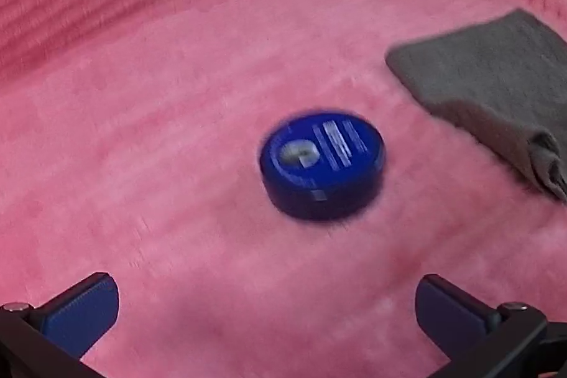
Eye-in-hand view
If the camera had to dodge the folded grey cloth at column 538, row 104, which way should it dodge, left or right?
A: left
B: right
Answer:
A: left
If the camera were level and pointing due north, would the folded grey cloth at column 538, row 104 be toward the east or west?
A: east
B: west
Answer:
A: east
